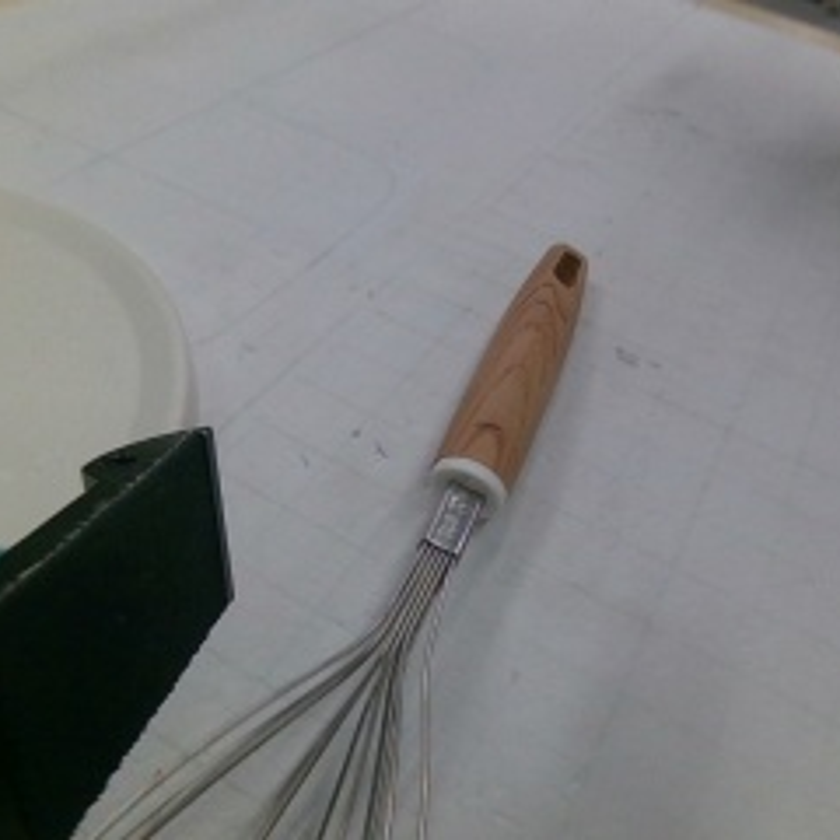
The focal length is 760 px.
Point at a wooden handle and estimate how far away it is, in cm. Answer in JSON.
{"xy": [519, 369], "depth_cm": 21.6}
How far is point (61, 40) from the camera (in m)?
0.34
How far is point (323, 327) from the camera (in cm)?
24.5
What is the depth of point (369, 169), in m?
0.31
